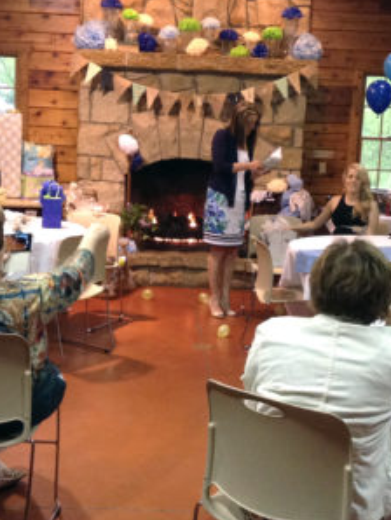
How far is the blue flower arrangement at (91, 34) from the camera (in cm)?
684.4
